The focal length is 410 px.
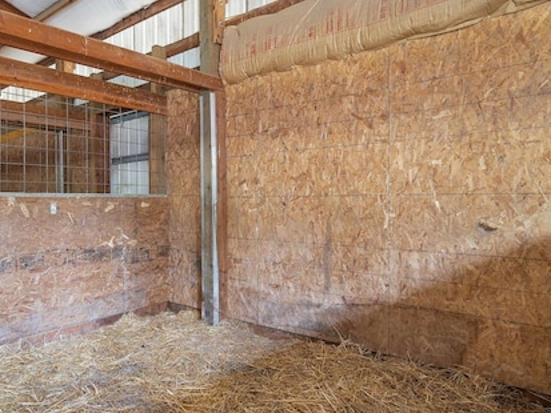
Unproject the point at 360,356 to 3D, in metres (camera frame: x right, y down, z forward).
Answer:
(0.52, 0.95, 2.74)

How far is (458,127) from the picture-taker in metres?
2.45

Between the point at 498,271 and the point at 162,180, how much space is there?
2896 mm

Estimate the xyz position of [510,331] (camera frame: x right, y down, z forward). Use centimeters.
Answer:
(119, 64, 235)

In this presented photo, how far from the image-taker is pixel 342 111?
9.34 feet

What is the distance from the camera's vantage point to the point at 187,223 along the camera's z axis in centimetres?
376

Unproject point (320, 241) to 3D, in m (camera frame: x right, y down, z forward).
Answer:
(0.30, 0.24, 2.96)

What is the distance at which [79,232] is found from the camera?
10.3ft

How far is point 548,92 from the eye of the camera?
2.21m

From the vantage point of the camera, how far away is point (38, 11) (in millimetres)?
4172

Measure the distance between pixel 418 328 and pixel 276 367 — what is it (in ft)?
2.89

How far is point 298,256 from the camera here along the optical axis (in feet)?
10.0

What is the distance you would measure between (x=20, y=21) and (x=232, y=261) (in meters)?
2.24

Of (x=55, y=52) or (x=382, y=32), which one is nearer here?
(x=55, y=52)

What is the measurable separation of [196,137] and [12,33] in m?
1.92

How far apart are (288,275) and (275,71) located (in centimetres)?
152

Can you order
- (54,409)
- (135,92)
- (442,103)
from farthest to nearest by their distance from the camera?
1. (135,92)
2. (442,103)
3. (54,409)

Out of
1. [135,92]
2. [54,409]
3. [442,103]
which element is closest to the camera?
[54,409]

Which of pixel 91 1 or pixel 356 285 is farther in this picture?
pixel 91 1

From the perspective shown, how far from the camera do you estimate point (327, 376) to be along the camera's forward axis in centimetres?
251

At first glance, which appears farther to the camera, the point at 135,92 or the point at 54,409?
the point at 135,92

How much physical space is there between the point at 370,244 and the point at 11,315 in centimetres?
253

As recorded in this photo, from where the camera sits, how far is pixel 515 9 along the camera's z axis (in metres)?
2.27
